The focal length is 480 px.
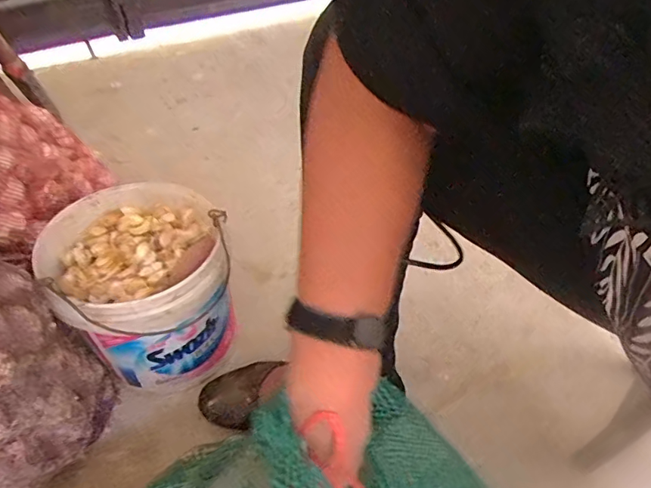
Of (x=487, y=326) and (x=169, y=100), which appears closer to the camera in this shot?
(x=487, y=326)

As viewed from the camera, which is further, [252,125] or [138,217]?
[252,125]

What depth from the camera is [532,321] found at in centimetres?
68.0

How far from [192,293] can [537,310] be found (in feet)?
1.589

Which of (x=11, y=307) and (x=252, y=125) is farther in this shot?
(x=252, y=125)

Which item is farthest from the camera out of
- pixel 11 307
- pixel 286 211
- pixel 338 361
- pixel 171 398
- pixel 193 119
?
pixel 193 119

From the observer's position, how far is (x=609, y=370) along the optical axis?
1.959 ft

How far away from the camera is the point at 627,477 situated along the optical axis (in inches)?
20.37

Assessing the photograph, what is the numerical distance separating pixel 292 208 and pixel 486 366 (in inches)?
17.17

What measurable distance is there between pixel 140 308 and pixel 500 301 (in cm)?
49.4

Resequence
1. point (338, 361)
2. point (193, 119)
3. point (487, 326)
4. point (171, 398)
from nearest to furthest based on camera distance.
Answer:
point (338, 361)
point (171, 398)
point (487, 326)
point (193, 119)

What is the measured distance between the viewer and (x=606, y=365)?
0.603 meters

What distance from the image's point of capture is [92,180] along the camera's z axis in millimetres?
722

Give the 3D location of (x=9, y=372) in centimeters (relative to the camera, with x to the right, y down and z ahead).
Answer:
(-24.2, 10.0, 39.1)

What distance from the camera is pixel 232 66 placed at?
3.895ft

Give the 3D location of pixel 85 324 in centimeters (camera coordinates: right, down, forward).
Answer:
(-23.6, 8.1, 49.9)

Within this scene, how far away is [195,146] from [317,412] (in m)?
0.777

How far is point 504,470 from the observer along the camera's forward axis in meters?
0.550

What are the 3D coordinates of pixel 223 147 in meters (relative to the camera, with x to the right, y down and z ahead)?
(-0.203, -0.193, 1.003)

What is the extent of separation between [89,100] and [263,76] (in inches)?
14.72

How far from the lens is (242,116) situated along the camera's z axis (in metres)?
1.066

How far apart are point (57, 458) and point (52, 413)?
9.0 centimetres

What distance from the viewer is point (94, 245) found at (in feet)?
1.958
